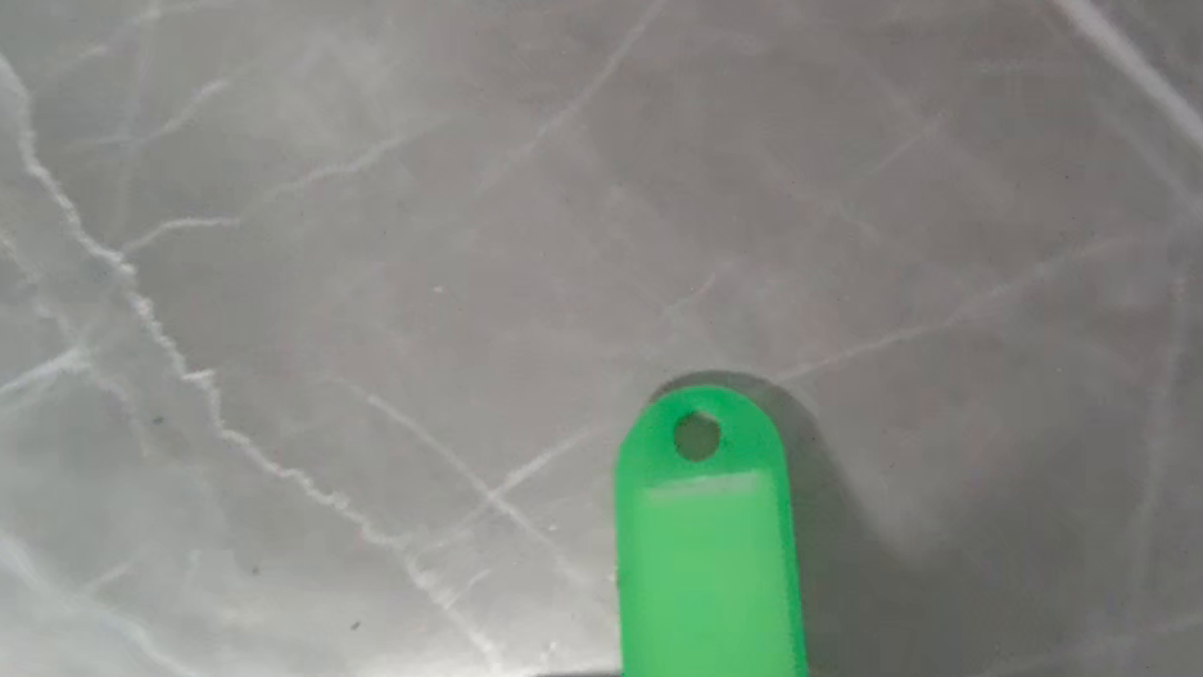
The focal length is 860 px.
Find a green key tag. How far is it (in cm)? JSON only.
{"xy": [704, 499], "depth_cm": 10.5}
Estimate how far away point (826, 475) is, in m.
0.110
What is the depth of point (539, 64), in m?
0.109
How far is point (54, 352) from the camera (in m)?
0.126
